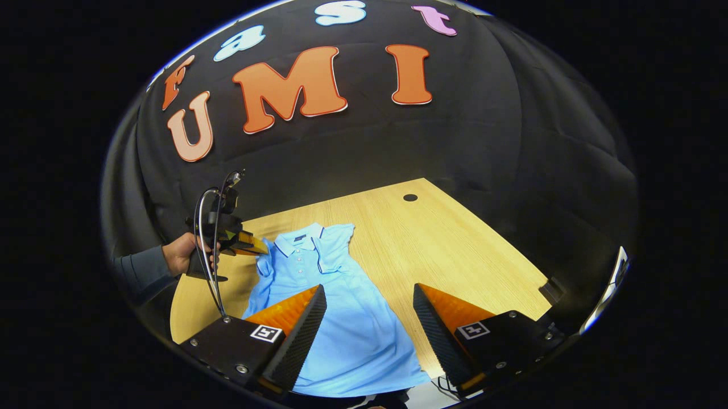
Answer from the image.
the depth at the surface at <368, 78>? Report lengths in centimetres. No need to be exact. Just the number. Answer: 43
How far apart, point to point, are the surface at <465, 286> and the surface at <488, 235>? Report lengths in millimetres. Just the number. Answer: 191
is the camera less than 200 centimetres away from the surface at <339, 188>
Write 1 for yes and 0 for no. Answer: 1
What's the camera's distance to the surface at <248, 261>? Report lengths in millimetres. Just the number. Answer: 447
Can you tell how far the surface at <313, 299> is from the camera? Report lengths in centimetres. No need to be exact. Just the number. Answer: 12
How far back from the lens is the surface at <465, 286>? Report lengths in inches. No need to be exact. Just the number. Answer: 12
